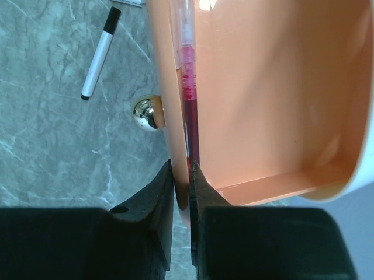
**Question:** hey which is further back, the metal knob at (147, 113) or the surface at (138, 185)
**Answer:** The surface at (138, 185)

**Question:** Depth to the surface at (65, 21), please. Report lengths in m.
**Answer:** About 0.275 meters

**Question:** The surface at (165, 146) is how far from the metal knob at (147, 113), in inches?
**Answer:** About 9.3 inches

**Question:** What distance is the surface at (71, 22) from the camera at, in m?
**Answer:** About 0.276 meters

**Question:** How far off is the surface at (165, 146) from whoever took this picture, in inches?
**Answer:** About 14.9 inches

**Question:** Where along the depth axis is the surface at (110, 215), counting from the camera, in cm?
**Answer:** About 4.1 centimeters

